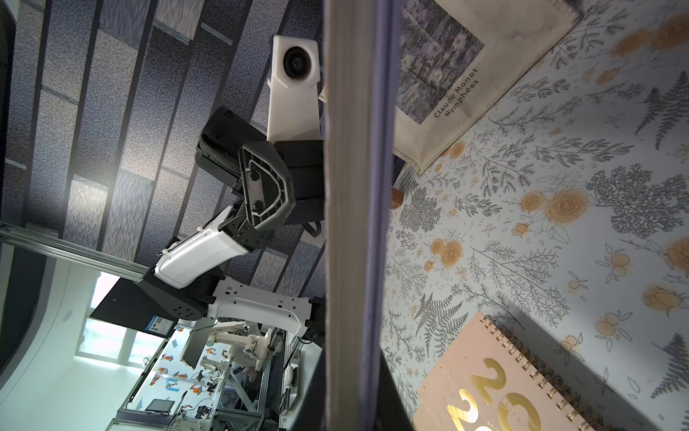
Question: How far away from the viewer does the point at (623, 359) sit? Round it.
Answer: About 20cm from the camera.

Question: Camera distance of the point at (446, 379)? Round it.
Answer: 28cm or so.

Question: Give the 3D distance separating the point at (591, 84) and the point at (212, 273). Round it.
Answer: It's about 64cm.

Question: I'm trying to tell which is farther from the camera, the point at (407, 253) or the point at (591, 84).
Answer: The point at (407, 253) is more distant.

Question: Depth reading at the point at (533, 219)? Round it.
Answer: Looks like 31cm.

Question: Give the depth of the point at (523, 219) relative to the camera. Round it.
Answer: About 33cm.

Question: What is the true 3D distance from the point at (533, 219) to the point at (623, 359)? Round it.
Answer: They're about 16cm apart.

